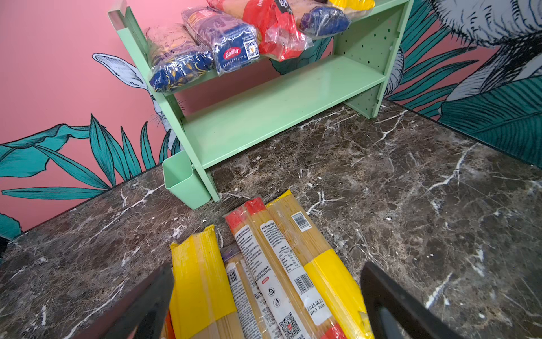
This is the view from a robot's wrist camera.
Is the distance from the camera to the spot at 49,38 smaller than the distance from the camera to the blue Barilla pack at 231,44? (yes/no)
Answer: No.
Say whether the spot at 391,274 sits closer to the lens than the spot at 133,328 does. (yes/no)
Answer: No.
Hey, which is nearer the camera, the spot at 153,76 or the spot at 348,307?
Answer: spot at 153,76
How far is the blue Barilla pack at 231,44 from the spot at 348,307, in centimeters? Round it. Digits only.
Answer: 38
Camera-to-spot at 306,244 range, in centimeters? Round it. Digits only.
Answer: 34
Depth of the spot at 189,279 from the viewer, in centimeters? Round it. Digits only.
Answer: 32
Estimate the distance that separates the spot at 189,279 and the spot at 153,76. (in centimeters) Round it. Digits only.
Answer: 29
